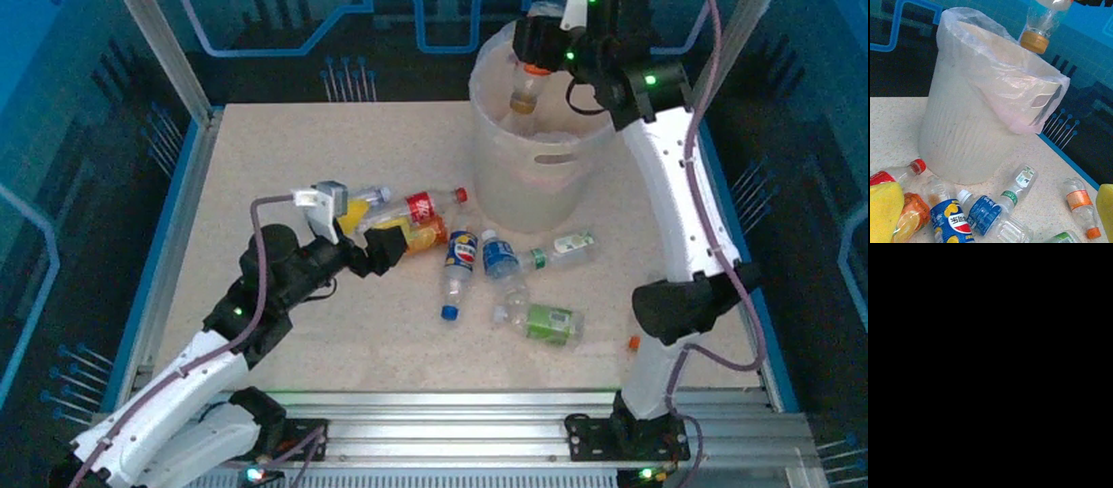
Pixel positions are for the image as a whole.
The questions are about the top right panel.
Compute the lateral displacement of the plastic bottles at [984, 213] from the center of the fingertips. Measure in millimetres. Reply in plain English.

In the left-right direction, the plastic bottles at [984, 213] is displaced from the claw by 27mm to the left.

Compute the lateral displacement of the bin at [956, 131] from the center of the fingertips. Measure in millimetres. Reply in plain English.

In the left-right direction, the bin at [956, 131] is displaced from the claw by 82mm to the left.

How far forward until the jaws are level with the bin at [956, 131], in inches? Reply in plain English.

Along the tool axis, the bin at [956, 131] sits beyond the tool tip by 10.2in.

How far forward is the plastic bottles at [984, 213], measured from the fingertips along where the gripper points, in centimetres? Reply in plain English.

Projected onto the approach axis, the distance from the fingertips to the plastic bottles at [984, 213] comes to 17.5cm.

